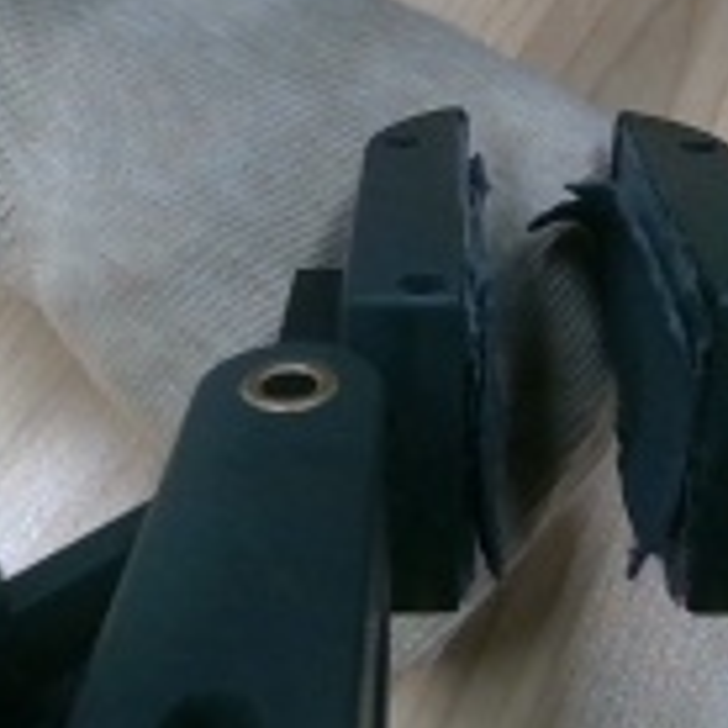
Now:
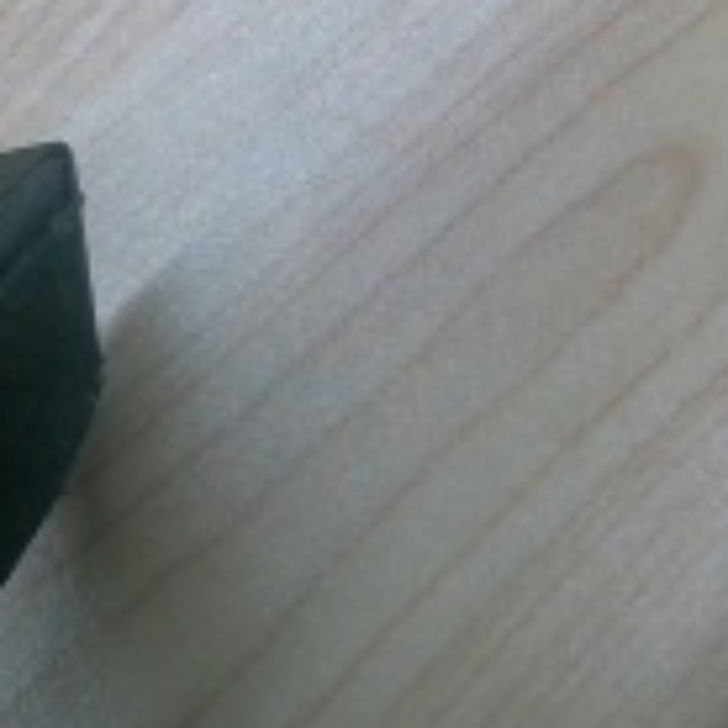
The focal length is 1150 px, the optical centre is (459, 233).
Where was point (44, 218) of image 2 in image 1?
on the gripper
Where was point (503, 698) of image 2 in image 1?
out of view
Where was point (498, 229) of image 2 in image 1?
out of view
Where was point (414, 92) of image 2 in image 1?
out of view
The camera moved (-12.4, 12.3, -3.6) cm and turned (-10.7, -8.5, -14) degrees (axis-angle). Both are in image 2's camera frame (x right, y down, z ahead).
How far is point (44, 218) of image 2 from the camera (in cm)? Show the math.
Same point in image 1: it moves with the camera, so can't triangulate
Depth: about 8.6 cm
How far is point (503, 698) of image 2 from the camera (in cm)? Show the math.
Same point in image 1: out of view, so can't triangulate
Depth: about 9.2 cm
